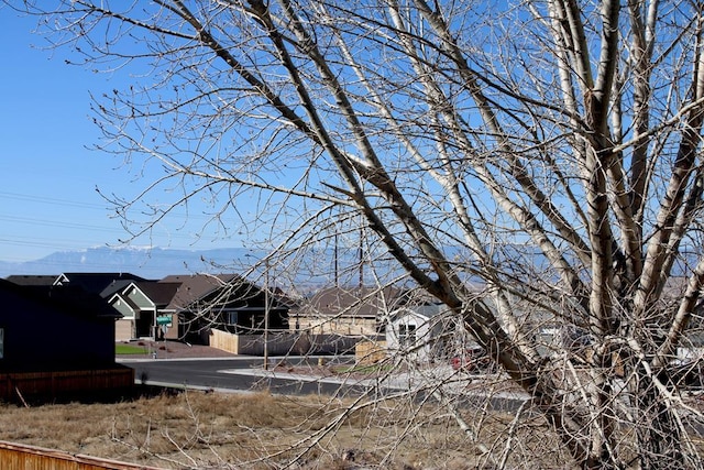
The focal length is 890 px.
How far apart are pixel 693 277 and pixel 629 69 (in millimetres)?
1349

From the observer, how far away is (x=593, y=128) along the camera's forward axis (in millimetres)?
4961

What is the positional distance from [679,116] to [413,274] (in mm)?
1678

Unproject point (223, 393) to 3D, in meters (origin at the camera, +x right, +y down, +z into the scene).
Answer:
(-4.18, 5.17, 29.03)

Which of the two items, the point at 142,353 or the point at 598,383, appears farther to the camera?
the point at 142,353

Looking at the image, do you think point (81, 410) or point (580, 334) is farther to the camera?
point (81, 410)

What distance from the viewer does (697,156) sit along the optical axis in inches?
205

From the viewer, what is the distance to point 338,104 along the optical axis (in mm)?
5605

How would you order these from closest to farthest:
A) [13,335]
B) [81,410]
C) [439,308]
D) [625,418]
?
[625,418] → [439,308] → [81,410] → [13,335]

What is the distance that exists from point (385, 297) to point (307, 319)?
0.54 m

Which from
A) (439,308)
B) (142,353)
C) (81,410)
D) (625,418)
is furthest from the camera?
(142,353)

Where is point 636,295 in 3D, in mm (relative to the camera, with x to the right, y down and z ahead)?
(1720, 366, 5379)

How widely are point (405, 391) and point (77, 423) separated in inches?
700

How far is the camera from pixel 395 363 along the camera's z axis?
5406 mm

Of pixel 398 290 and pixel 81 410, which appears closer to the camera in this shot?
pixel 398 290

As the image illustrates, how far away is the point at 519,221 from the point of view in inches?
230

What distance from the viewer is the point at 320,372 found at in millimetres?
5988

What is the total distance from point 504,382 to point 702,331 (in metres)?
1.17

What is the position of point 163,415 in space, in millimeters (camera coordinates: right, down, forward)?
(-4983, 4766, 23484)

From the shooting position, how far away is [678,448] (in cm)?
481

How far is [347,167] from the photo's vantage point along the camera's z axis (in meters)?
5.11

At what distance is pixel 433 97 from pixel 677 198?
63.1 inches

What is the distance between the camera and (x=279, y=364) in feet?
18.5
